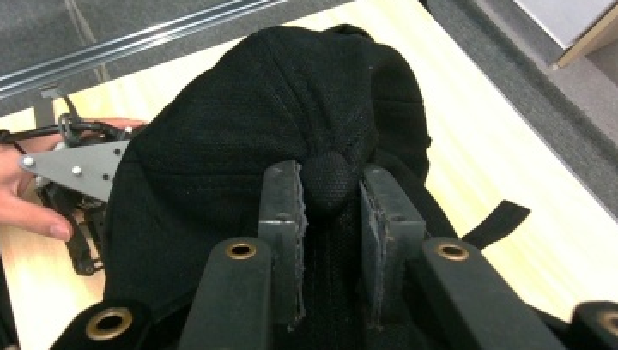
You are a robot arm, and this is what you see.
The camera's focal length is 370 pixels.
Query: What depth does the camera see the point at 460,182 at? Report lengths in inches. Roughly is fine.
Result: 17 in
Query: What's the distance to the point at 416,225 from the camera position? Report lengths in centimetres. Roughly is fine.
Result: 8 cm
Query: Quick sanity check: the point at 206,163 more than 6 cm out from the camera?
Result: yep
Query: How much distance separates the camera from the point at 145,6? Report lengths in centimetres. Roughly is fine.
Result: 131 cm
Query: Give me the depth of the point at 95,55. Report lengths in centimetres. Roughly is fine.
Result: 120 cm
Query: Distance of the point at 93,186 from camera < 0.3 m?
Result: yep
